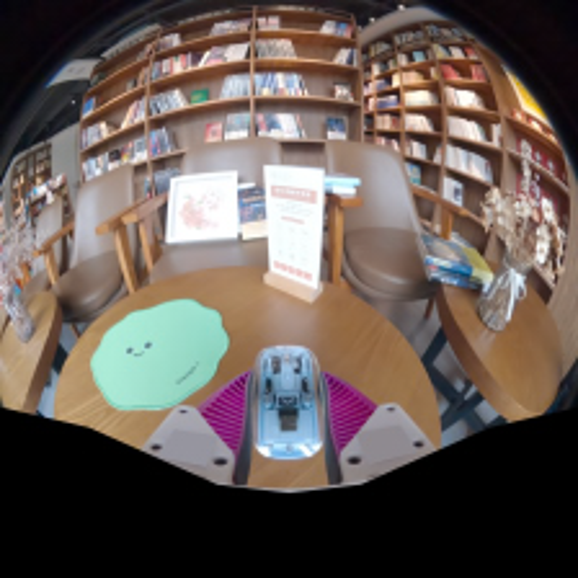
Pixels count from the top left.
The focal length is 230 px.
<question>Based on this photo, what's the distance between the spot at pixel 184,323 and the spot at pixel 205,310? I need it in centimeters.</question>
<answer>I'd say 4 cm.</answer>
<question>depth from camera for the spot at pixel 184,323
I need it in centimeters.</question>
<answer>Somewhere near 34 cm.</answer>
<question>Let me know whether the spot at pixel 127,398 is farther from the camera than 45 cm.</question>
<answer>No</answer>
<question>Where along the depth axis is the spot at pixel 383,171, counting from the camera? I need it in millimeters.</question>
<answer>That's 912 mm.</answer>
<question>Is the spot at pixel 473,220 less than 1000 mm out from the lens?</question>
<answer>No</answer>
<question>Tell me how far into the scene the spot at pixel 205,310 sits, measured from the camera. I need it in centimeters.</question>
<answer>The camera is 37 cm from the spot at pixel 205,310.</answer>
